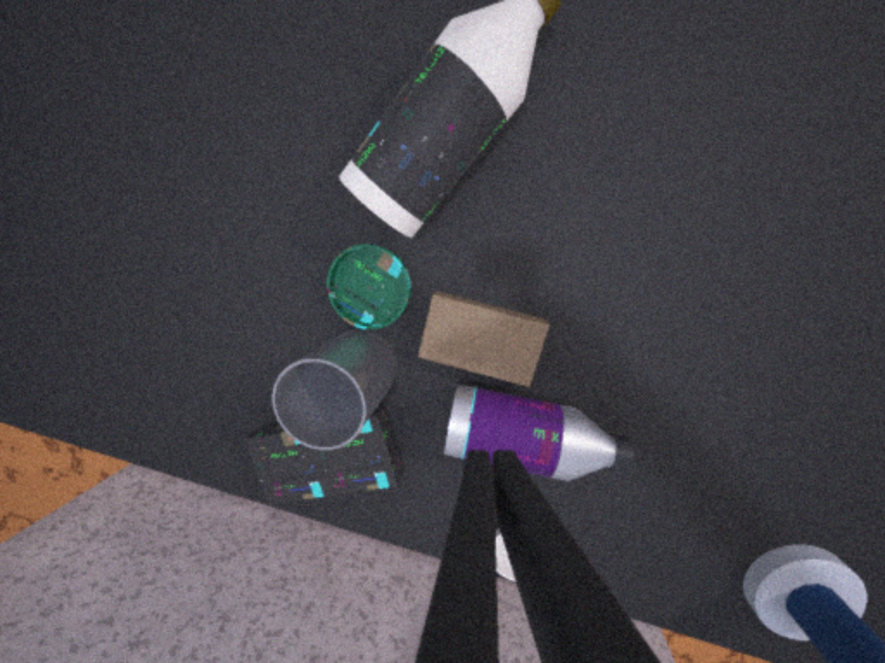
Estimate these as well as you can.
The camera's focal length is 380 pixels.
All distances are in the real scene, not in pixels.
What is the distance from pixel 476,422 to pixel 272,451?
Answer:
205 mm
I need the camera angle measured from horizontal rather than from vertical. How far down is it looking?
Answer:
75 deg
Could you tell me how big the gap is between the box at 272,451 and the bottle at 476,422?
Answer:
54 mm
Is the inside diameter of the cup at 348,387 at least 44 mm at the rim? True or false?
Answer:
true
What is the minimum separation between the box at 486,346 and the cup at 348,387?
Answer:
27 mm
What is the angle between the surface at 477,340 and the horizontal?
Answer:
0 deg
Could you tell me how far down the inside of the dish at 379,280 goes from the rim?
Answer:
11 mm
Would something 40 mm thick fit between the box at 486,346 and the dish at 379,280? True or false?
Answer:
false
